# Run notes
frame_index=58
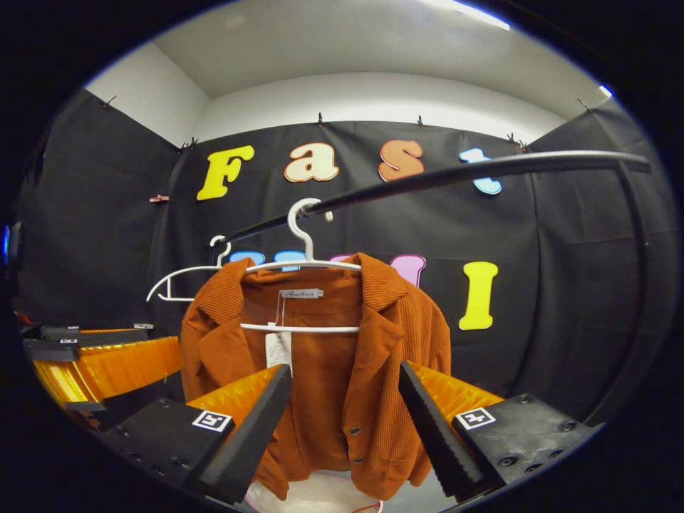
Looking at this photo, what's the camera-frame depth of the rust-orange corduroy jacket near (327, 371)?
0.292 m.
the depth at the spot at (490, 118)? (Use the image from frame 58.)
1.244 m.
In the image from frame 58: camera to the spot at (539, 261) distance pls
0.761 m.
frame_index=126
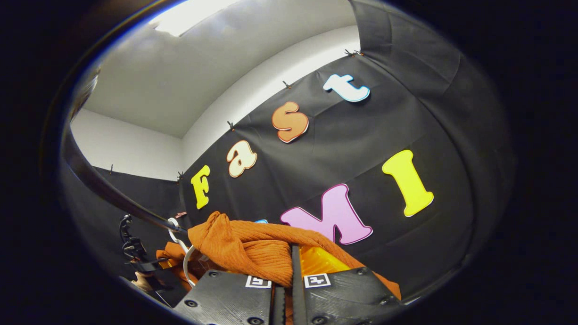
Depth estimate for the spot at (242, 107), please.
1.577 m.
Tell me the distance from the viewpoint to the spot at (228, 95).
1.826 m.
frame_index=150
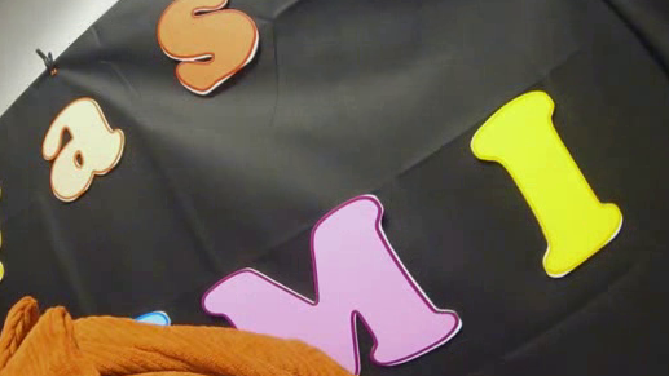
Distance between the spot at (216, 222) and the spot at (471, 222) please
0.415 m.
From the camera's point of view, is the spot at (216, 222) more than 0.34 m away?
Yes.
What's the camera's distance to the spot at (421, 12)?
0.671 m.
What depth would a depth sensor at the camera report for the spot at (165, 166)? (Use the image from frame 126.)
1.561 m.
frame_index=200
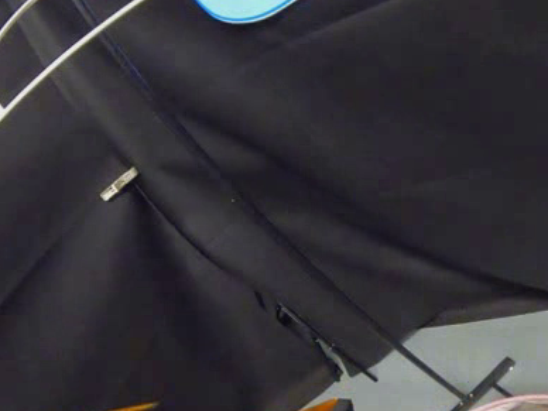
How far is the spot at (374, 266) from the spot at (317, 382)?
0.605 m.
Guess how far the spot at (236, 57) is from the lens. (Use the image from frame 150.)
0.734 m.
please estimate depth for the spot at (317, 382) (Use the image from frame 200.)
1.379 m.
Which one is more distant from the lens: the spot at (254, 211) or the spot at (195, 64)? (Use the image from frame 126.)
The spot at (195, 64).
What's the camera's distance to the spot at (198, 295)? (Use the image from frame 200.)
1.210 m.
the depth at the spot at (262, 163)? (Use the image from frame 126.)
0.819 m.
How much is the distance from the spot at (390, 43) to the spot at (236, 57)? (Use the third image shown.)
0.290 m.
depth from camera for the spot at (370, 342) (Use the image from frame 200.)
1.264 m.
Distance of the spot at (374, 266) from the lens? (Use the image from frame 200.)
1.037 m.
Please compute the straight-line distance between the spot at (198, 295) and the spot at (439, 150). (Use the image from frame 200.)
0.802 m.
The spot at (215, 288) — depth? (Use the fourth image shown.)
1.213 m.
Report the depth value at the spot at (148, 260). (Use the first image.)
0.816 m.
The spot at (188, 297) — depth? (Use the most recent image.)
1.202 m.
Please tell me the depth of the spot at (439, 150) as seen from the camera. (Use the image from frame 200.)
0.684 m.
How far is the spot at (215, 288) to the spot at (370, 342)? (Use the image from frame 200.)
0.483 m.
